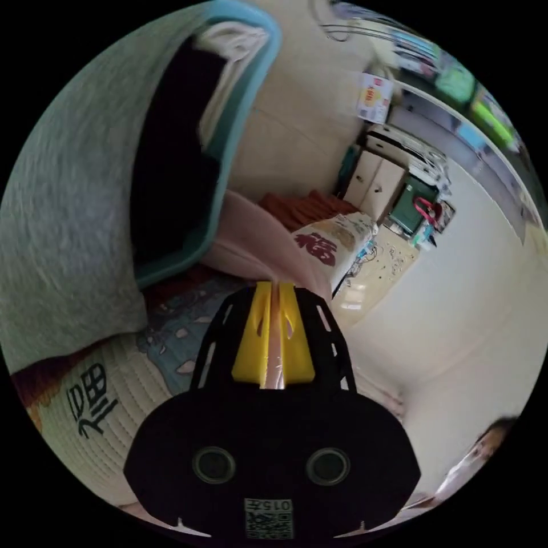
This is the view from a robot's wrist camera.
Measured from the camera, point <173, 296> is 0.2 meters away.
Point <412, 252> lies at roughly 1.5 meters from the camera.
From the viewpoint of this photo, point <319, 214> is 0.6 meters away.
